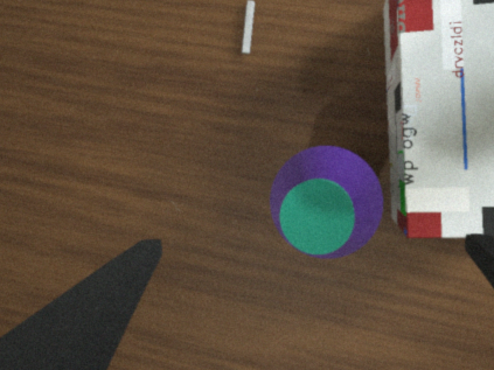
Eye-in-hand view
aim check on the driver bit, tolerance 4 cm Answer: Nope
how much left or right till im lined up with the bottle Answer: Right: 0.7 cm
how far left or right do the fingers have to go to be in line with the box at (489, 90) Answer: Right: 11.6 cm
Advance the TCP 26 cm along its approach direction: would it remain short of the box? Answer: Nope
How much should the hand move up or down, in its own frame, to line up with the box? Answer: Up: 3.0 cm
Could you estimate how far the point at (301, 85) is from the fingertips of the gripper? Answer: 24.8 cm
